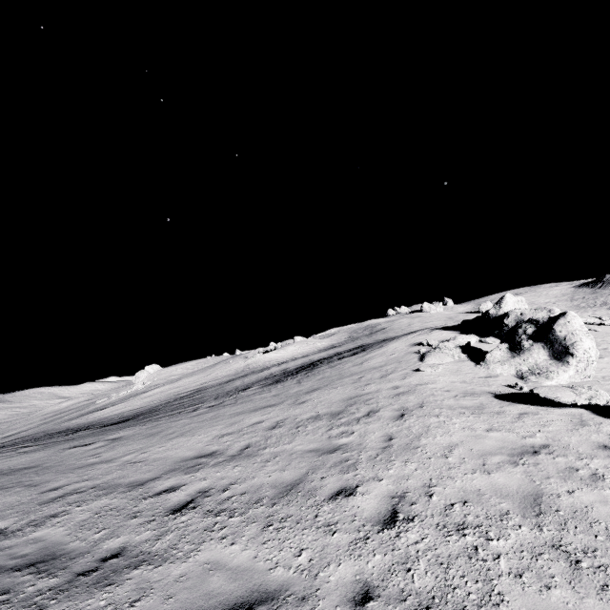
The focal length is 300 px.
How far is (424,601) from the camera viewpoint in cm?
341

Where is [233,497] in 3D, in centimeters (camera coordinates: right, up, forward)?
(-145, -391, 621)

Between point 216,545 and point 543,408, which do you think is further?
point 543,408

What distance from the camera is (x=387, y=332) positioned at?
47594 mm

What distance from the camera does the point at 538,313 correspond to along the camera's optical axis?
1543cm

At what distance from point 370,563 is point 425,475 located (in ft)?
7.22

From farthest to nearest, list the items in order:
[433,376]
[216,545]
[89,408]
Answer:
[89,408], [433,376], [216,545]

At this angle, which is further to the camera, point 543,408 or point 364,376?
point 364,376

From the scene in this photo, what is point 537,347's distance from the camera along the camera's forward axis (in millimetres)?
12062

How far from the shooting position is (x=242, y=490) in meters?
6.42

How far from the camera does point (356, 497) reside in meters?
5.42

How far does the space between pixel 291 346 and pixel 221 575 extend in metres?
46.1

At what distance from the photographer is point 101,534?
5.70m

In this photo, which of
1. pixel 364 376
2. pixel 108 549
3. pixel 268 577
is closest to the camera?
pixel 268 577

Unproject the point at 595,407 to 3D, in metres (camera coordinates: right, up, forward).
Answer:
(7.84, -2.77, 8.23)

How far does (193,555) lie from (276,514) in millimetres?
1391

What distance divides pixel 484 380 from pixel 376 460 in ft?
23.3

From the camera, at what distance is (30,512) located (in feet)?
23.2

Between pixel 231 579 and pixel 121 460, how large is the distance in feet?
25.7

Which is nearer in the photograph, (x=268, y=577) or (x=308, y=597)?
(x=308, y=597)

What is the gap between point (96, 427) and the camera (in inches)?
890

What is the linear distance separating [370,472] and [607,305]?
2669 inches

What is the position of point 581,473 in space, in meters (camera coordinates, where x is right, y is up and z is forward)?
(4.80, -2.92, 5.29)
